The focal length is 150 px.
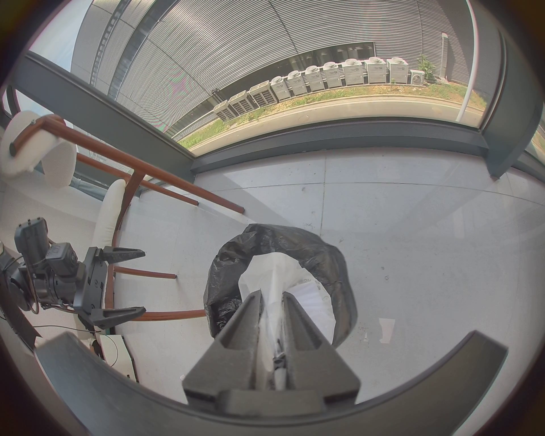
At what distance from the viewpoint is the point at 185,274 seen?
66.4 cm

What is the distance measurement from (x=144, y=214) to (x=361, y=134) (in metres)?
1.83

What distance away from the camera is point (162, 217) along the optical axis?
3.141 ft

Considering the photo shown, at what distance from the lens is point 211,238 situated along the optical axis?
63.4cm

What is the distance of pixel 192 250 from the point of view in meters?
0.68

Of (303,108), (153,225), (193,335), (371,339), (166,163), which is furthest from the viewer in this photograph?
(153,225)

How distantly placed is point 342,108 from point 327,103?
0.05 metres

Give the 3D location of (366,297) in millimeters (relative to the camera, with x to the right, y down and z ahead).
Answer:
(251, 208, 319)

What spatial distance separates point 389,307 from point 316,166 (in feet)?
1.61

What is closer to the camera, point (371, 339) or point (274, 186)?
point (371, 339)

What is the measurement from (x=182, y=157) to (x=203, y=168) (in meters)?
0.16

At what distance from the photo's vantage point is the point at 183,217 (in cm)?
79.9

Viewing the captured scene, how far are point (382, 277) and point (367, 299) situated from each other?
0.229 feet

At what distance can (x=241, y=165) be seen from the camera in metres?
0.67

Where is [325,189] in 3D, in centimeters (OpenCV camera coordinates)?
(17.4, -9.6, 45.7)

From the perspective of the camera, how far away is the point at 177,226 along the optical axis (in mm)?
806

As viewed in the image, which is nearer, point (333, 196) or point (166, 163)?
point (333, 196)

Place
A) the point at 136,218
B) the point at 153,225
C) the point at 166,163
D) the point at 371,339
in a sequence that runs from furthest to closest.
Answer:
the point at 136,218 → the point at 153,225 → the point at 166,163 → the point at 371,339

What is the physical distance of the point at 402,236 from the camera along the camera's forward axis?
315mm

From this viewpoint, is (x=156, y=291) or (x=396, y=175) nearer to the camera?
(x=396, y=175)

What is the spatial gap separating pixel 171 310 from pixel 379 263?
996 millimetres

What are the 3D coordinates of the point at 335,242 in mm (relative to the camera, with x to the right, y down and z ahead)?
(183, 67, 400)

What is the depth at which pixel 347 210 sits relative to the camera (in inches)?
16.10
